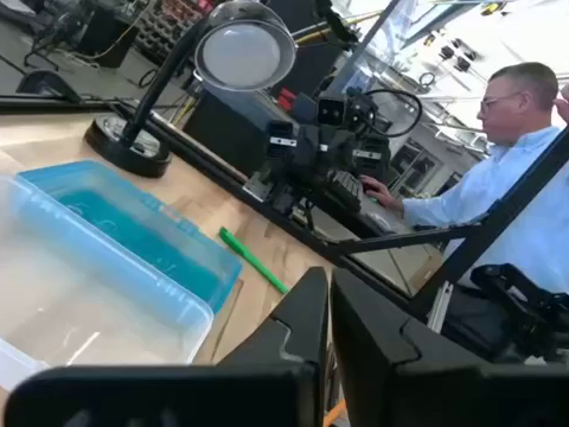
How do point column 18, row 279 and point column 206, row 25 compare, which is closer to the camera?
Point column 18, row 279.

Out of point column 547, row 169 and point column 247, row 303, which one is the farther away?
Point column 547, row 169.

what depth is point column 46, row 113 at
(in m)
0.664 m.

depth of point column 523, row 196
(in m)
0.611 m.

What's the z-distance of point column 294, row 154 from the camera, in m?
0.620 m.

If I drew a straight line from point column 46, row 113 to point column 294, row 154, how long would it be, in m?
0.433 m.

